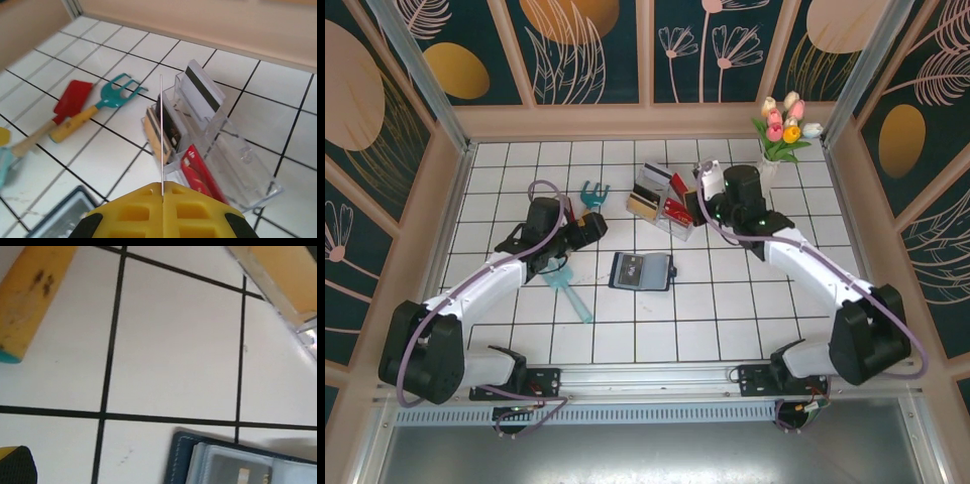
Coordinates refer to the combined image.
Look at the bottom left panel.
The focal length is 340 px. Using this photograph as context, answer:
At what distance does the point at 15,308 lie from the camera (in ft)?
0.53

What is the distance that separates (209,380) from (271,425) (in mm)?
67

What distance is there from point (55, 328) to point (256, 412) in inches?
6.07

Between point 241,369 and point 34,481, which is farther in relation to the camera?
point 241,369

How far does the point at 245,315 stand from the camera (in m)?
0.26

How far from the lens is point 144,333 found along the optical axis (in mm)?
217

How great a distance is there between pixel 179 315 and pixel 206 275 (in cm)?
4.0

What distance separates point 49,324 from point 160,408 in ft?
0.27

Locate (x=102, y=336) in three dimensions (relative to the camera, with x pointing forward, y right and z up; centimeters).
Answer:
(20.5, -3.2, 1.7)

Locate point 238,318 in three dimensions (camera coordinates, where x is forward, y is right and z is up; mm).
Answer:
(253, 60, 35)

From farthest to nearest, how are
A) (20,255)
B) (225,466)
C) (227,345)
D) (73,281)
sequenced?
(227,345)
(225,466)
(73,281)
(20,255)

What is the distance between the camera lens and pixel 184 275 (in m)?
0.23

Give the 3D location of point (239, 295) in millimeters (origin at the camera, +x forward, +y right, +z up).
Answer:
(256, 62, 54)

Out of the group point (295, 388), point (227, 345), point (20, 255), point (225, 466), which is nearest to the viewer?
point (20, 255)

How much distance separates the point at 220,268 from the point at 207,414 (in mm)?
107

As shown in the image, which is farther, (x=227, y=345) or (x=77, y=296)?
(x=227, y=345)

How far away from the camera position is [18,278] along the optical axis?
0.537 feet

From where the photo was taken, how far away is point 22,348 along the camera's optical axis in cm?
16.5

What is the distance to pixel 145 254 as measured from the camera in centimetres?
22.1

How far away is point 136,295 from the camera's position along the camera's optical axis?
216 mm

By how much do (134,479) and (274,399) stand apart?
0.13 meters

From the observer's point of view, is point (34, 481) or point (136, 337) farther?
point (136, 337)

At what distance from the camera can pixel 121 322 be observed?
21.1 cm
